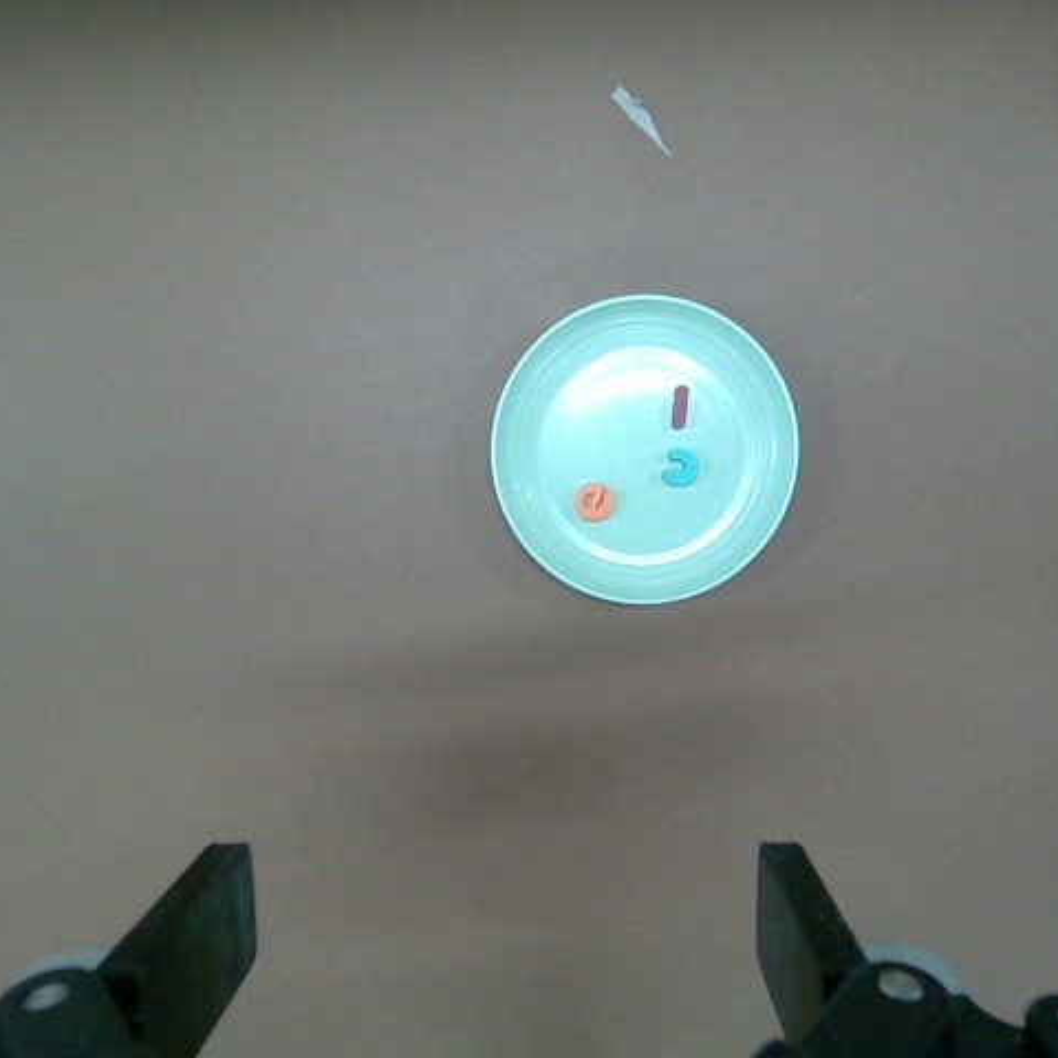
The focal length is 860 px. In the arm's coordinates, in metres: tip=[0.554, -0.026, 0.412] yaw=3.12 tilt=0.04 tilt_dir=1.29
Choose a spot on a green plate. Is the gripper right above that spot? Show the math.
Green plate: at (552, 532)
Where the gripper would land: (554, 554)
Gap right in the picture ~ -0.001 m
Gap up in the picture ~ 0.014 m
Picture right, in the arm's axes = (cos(yaw), sin(yaw)) = (cos(3.12), sin(3.12)) = (-1.000, 0.022)
Picture up, in the arm's axes = (-sin(yaw), cos(yaw)) = (-0.022, -1.000)
Move = gap right * picture right + gap up * picture up = -0.001 * (-1.000, 0.022) + 0.014 * (-0.022, -1.000) = (0.001, -0.014) m
Target = tip + move = (0.554, -0.026) + (0.001, -0.014) = (0.555, -0.040) m
Distance to move = sqrt(0.001**2 + (-0.014)**2) = 0.014 m
Lined up (within 0.02 m)? 0.014 < 0.02, so yes
